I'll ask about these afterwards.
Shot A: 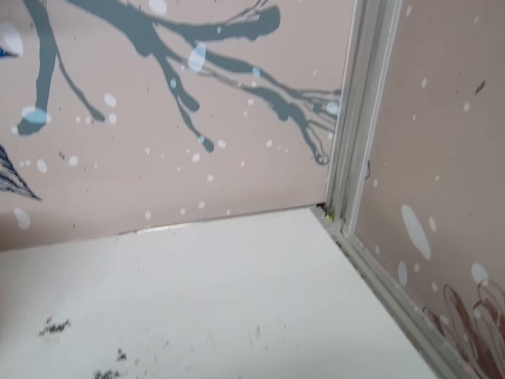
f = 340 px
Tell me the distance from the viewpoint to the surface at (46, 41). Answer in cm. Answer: 37.5cm.
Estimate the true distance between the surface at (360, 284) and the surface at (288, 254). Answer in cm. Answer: 9.0cm.
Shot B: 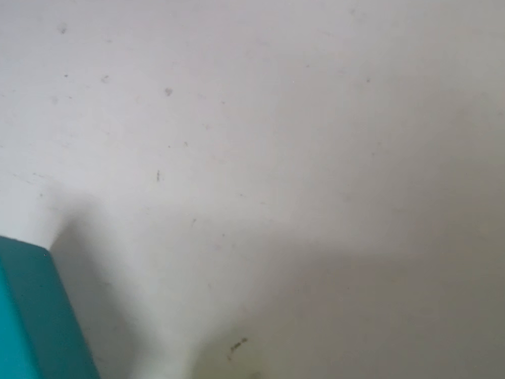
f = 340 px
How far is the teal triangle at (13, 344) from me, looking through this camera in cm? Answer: 7.8cm.
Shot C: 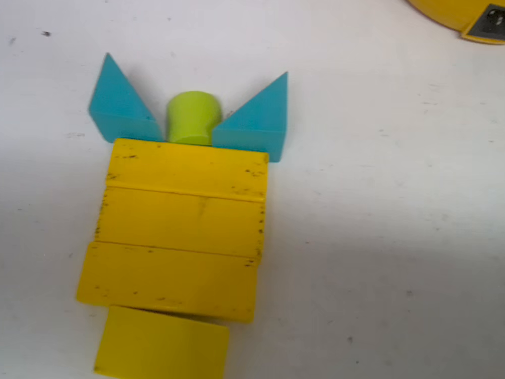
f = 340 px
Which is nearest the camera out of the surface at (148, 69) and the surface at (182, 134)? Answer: The surface at (182, 134).
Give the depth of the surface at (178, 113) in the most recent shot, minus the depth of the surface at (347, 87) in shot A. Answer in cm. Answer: -27.8cm.
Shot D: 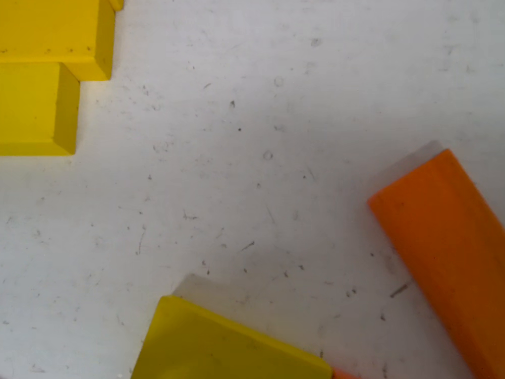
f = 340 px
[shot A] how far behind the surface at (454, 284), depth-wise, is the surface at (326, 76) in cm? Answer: 12.5cm.
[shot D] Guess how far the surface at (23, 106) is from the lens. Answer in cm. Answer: 12.4cm.
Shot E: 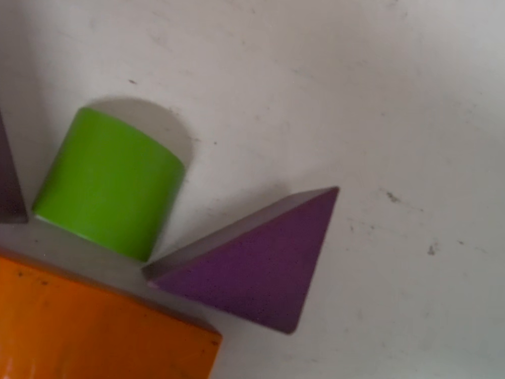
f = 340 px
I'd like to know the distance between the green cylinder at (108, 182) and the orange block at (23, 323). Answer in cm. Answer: 3.9cm.
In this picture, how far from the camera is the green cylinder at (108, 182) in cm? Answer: 8.7cm.
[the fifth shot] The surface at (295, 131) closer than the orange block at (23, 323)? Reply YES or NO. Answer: NO.
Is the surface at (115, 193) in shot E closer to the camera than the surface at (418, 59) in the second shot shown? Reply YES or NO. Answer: YES.
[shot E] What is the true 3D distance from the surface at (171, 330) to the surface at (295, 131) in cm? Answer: 7.8cm.
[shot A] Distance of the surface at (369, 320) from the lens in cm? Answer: 34.6cm.
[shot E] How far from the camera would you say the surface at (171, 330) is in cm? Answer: 9.1cm.
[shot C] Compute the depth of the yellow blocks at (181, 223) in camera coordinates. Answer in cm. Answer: 17.8cm.
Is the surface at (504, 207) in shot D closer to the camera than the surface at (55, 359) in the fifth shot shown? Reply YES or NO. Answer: NO.
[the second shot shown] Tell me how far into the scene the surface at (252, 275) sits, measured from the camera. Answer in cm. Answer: 11.3cm.
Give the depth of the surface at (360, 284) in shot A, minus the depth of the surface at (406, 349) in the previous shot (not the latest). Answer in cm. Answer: 27.3cm.
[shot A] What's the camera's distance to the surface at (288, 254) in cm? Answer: 43.0cm.
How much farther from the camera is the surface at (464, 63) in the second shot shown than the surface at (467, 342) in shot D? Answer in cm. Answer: 2.6cm.
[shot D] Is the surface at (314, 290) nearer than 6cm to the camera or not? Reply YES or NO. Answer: NO.
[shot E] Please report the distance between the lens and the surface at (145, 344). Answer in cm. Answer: 8.8cm.
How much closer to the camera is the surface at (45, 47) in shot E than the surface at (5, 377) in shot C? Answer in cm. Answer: 5.3cm.
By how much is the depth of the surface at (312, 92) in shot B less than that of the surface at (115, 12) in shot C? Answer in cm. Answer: 12.7cm.
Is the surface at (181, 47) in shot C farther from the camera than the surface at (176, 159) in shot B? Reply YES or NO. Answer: YES.
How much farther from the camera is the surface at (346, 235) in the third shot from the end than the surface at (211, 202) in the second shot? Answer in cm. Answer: 8.0cm.
